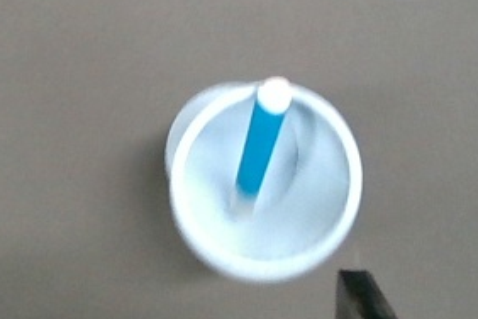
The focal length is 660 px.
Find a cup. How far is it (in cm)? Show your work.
Pixel: (314, 212)
Endpoints: (170, 193), (362, 168)
Span in pixels = √((362 - 170)² + (193 - 168)²) = 194 px
Physical span ≈ 9.7 cm
Distance from the camera = focal length × physical span / span in pixels = 660 × 9.7 / 194 = 33.0 cm
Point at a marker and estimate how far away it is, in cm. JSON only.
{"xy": [260, 145], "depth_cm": 31.0}
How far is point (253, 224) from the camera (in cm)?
36.2
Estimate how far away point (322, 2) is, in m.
0.410
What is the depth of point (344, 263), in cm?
40.8
